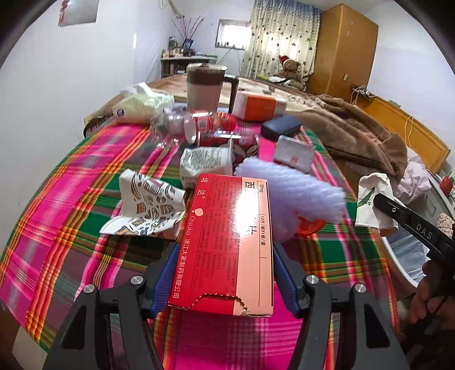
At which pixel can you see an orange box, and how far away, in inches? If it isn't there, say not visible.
(256, 107), 14.6 inches

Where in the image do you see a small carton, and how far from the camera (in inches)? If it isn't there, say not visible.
(205, 165), 7.3 inches

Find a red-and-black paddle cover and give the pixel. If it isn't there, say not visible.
not visible

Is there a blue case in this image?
Yes

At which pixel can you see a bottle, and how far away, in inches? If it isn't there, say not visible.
(196, 125), 10.2 inches

